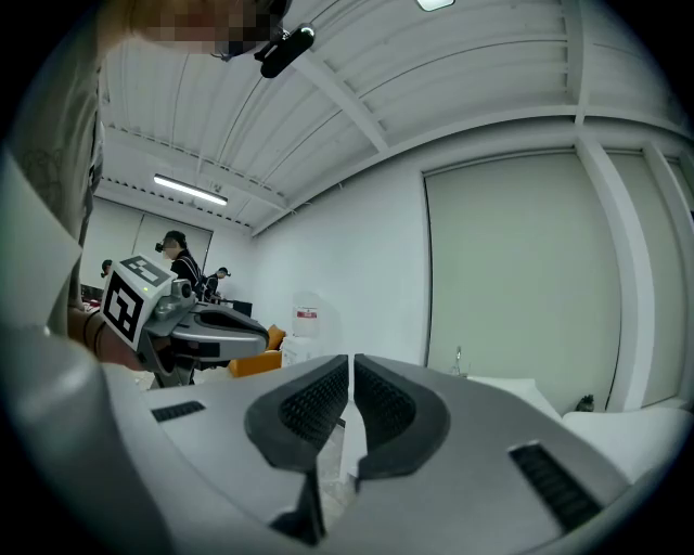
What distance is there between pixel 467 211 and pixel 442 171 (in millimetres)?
497

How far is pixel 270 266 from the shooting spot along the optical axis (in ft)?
9.152

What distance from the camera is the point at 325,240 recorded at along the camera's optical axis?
1.894 meters

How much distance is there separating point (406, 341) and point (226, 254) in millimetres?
3943

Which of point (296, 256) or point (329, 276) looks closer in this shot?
point (329, 276)

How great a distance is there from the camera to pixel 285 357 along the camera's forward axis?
1.426 m

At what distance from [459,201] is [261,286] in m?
3.214

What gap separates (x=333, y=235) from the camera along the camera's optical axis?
1.822 meters

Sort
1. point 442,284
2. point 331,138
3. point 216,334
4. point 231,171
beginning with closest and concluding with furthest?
point 216,334 < point 442,284 < point 331,138 < point 231,171

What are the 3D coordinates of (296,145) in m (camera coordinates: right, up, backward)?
(-0.576, 1.428, -1.479)

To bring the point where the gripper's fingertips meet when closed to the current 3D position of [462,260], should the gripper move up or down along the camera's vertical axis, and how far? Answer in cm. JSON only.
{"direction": "up", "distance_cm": 16.6}

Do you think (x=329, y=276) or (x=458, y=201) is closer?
(x=458, y=201)

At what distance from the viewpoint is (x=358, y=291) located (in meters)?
1.453

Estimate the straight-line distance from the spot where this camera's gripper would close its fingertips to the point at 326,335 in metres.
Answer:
1.593

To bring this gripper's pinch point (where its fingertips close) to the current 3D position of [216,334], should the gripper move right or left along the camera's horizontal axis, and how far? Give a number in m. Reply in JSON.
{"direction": "left", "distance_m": 0.133}

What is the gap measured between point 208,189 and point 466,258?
3.733 meters

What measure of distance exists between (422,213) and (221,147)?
2387 mm

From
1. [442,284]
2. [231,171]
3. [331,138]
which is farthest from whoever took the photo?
[231,171]

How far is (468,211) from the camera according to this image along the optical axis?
109.2 cm

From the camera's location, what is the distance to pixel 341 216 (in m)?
1.809

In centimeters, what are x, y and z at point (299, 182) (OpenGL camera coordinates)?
(-69.4, 131.4, -208.1)

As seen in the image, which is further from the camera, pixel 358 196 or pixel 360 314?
pixel 358 196

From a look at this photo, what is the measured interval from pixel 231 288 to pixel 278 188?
8.048ft

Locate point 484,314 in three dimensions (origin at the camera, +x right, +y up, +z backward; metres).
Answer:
(0.918, -0.266, -0.916)

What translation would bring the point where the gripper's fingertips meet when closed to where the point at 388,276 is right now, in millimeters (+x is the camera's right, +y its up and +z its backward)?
(324, 44, -1185)

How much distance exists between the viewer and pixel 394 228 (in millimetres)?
1343

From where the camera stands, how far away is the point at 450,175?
1222 mm
